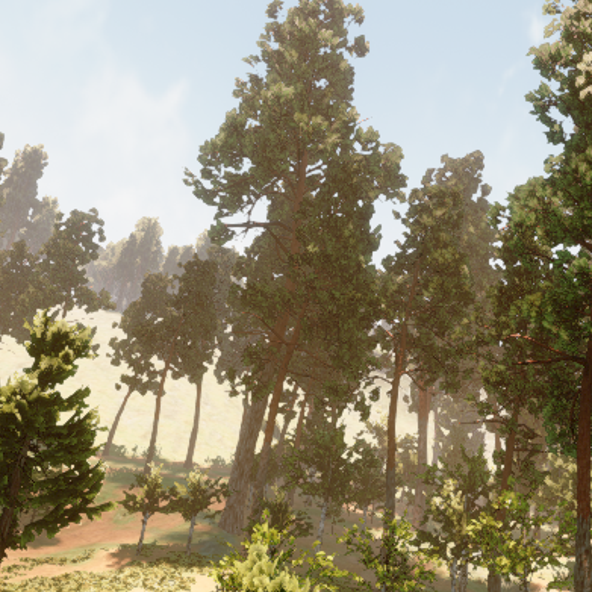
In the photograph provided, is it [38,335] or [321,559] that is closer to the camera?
[321,559]

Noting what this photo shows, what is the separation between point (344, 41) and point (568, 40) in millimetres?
32594

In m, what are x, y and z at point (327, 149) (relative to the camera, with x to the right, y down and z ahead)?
(2.64, -11.54, 37.49)

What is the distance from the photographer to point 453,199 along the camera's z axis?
38260 mm

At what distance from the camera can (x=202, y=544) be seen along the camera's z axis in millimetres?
34561

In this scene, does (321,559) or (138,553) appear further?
(138,553)

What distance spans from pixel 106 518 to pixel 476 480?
30.7 meters

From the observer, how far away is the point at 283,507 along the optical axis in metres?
30.1

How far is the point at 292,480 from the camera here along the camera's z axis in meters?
34.9

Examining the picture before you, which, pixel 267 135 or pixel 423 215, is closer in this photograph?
pixel 423 215

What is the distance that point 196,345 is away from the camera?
54.1m

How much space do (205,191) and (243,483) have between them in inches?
969

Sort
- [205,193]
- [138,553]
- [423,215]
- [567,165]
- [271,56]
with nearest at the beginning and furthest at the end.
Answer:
[567,165]
[138,553]
[423,215]
[205,193]
[271,56]

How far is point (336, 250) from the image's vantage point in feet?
117

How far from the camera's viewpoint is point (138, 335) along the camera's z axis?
174ft

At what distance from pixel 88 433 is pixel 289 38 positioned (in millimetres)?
40811

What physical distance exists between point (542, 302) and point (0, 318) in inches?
2551

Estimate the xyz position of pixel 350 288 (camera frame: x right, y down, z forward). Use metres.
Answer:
(4.17, -0.63, 35.47)

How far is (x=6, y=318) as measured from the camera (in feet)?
211

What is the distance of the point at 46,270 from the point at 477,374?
56.9 metres

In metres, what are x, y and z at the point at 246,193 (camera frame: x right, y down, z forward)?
(-4.59, -10.06, 47.32)

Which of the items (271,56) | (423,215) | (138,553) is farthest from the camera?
(271,56)

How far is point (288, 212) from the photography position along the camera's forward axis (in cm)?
5849
